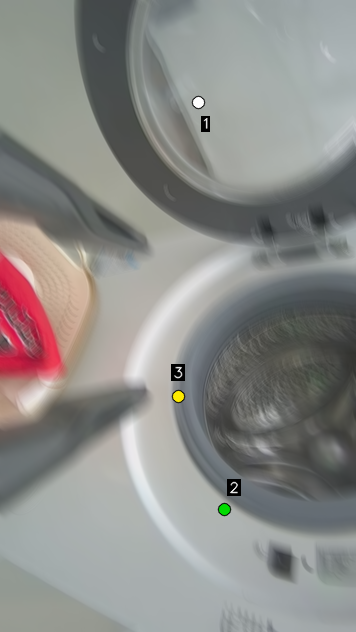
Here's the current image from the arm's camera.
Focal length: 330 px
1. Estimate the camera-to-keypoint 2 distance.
13.8 inches
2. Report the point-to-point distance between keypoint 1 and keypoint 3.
13.8 inches
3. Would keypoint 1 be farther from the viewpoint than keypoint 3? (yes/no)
No
